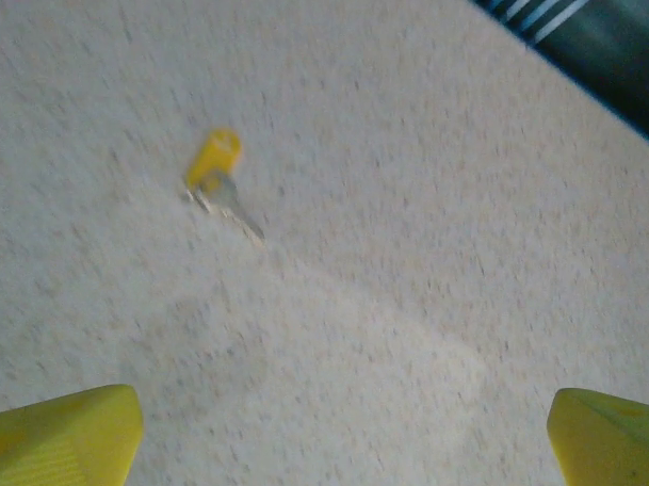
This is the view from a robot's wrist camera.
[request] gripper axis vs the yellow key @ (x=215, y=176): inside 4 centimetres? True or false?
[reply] False
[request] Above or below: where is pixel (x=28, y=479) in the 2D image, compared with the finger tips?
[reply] Below
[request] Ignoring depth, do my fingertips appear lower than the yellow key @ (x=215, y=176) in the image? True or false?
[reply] True
